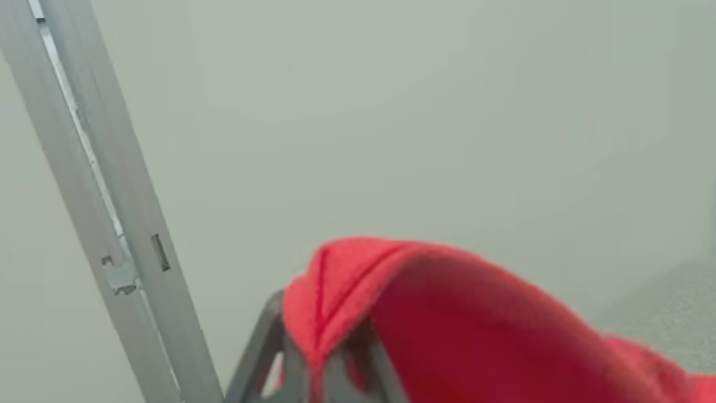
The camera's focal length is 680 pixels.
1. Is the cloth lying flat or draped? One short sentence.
The cloth is draped and hangs in a fold.
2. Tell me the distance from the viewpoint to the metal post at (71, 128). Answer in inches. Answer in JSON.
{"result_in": 21.3}
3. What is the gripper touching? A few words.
A red cloth
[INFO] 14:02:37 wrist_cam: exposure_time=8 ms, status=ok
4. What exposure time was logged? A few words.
8 ms
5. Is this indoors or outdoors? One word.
Indoors
